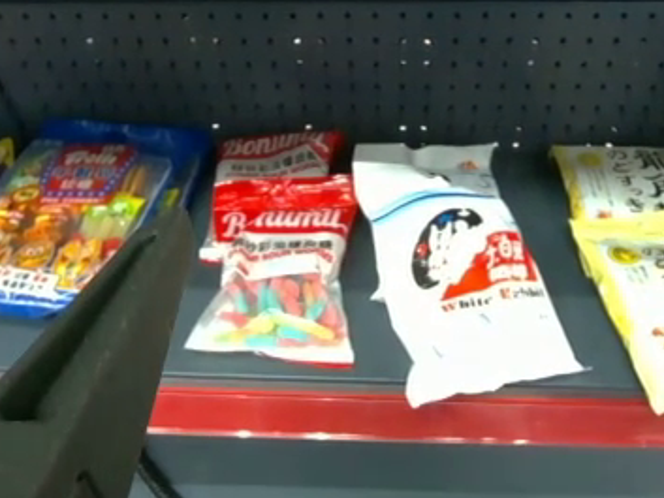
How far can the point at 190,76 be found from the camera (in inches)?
22.63

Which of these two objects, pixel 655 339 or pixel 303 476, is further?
pixel 303 476

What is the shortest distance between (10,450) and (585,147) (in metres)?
0.578

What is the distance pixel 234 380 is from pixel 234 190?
0.172 metres

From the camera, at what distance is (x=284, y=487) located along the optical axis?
2.441 ft

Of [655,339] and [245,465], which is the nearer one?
[655,339]

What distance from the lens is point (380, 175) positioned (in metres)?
0.472

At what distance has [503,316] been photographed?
0.414 metres

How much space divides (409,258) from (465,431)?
0.129 m

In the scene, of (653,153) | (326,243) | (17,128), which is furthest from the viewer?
(17,128)

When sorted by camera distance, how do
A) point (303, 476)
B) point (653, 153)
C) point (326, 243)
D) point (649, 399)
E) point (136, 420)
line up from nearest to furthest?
point (136, 420) → point (649, 399) → point (326, 243) → point (653, 153) → point (303, 476)

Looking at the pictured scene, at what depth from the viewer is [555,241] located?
0.507 metres

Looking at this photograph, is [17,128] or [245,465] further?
[245,465]

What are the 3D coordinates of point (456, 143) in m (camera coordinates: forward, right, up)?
(0.594, 0.123, 0.102)

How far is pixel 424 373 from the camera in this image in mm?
405

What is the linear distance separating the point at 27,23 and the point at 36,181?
139 mm

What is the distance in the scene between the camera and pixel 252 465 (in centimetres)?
76.4

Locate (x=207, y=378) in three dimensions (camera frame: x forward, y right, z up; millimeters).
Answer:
(432, -83, -90)

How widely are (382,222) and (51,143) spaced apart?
33.1 cm

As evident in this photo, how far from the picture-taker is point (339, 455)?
0.772m

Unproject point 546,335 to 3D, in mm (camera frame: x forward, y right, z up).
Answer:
(417, 151, -60)

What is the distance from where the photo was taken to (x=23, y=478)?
0.074m

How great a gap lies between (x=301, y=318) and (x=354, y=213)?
0.107m
